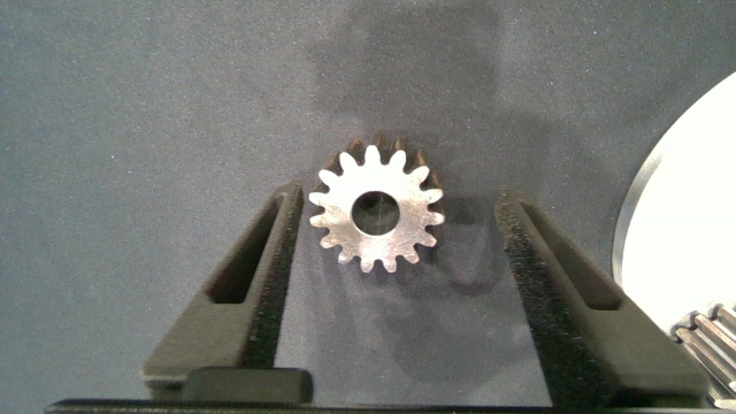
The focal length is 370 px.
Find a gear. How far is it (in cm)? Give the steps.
Position in the image: (376, 217)
Edge pixels: (332, 164), (413, 244)
Span in the image = √((413 - 332)² + (244 - 164)²) = 114 px
Physical span ≈ 3.7 cm
Distance from the camera = focal length · physical span / span in the image = 370 · 3.7 / 114 = 12.0 cm
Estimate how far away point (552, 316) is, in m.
0.084
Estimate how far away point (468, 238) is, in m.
0.143
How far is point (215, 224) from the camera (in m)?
0.148
